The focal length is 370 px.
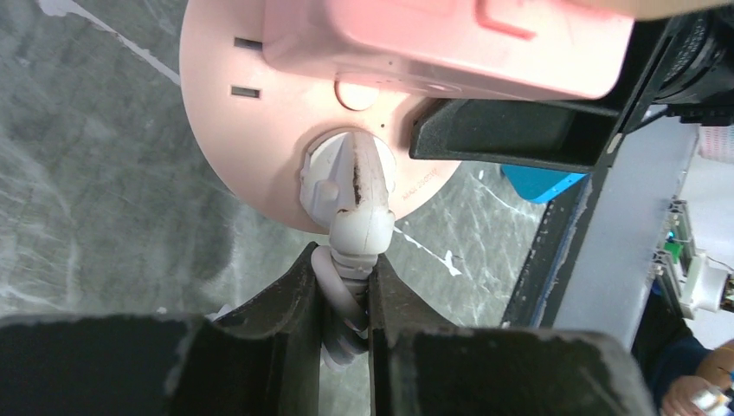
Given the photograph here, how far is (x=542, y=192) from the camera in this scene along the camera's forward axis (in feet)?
1.028

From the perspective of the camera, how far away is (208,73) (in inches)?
3.86

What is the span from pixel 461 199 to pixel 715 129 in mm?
849

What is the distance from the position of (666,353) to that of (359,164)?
3.872 ft

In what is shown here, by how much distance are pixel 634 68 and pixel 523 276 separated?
0.317 m

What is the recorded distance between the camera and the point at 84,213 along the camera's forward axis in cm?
15.5

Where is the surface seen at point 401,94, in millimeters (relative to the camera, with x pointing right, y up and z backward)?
(11, 36, -117)

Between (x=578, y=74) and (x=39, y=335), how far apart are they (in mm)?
81

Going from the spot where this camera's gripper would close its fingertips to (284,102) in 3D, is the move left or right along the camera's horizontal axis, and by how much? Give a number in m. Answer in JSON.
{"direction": "left", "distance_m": 0.017}

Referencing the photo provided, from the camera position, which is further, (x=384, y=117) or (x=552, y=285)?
(x=552, y=285)

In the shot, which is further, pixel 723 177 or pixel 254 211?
pixel 723 177

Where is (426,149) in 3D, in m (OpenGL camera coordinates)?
(0.020, 0.020, -0.123)

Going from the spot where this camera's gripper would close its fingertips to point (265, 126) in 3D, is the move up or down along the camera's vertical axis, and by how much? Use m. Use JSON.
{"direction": "up", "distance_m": 0.042}

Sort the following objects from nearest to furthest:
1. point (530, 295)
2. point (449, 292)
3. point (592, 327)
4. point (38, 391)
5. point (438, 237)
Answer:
1. point (38, 391)
2. point (438, 237)
3. point (449, 292)
4. point (530, 295)
5. point (592, 327)

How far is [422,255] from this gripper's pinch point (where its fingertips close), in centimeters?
15.8

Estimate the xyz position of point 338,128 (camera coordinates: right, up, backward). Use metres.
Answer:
(-0.009, 0.025, -0.115)

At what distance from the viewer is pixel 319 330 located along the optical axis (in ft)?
0.364

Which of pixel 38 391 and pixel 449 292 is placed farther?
pixel 449 292

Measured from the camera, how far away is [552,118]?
0.459 feet

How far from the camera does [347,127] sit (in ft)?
0.376

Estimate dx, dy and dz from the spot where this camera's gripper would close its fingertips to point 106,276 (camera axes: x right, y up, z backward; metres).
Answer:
(-0.108, -0.012, -0.014)

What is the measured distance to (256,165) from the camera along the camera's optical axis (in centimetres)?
11.3

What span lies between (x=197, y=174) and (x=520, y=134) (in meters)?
0.146

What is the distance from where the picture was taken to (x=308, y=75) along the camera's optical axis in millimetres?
103

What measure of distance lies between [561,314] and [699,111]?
1.096 ft

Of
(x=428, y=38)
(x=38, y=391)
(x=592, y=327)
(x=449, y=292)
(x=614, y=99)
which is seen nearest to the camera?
(x=38, y=391)

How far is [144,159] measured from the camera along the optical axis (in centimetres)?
16.6
